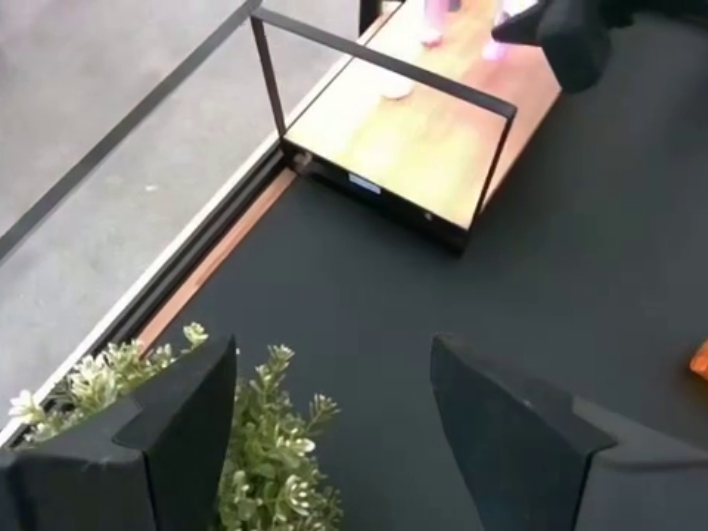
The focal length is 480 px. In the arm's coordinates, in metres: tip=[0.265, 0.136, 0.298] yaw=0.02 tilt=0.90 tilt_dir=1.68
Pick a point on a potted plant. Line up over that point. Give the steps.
Potted plant: at (279, 496)
Where the gripper would land: (351, 498)
Error right in the picture ≈ -0.031 m
Error up in the picture ≈ -0.015 m
Picture right, in the arm's axes = (cos(yaw), sin(yaw)) = (cos(0.02), sin(0.02)) = (1.000, 0.020)
Picture up, in the arm's axes = (-sin(yaw), cos(yaw)) = (-0.020, 1.000)
Move = error right × picture right + error up × picture up = -0.031 × (1.000, 0.020) + (-0.015) × (-0.020, 1.000) = (-0.031, -0.016) m
Target = tip + move = (0.265, 0.136) + (-0.031, -0.016) = (0.234, 0.120) m
Distance to move = √((-0.031)² + (-0.016)²) = 0.035 m
Lined up to begin with (within 0.02 m)? 0.035 ≥ 0.02, so no
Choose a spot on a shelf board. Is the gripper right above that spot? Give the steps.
Shelf board: at (413, 142)
Where the gripper would land: (351, 498)
Error right in the picture ≈ 0.078 m
Error up in the picture ≈ 0.294 m
Picture right, in the arm's axes = (cos(yaw), sin(yaw)) = (cos(0.02), sin(0.02)) = (1.000, 0.020)
Picture up, in the arm's axes = (-sin(yaw), cos(yaw)) = (-0.020, 1.000)
Move = error right × picture right + error up × picture up = 0.078 × (1.000, 0.020) + 0.294 × (-0.020, 1.000) = (0.072, 0.296) m
Target = tip + move = (0.265, 0.136) + (0.072, 0.296) = (0.337, 0.432) m
Distance to move = √(0.072² + 0.296²) = 0.305 m
Lined up (within 0.02 m)? 0.305 ≥ 0.02, so no
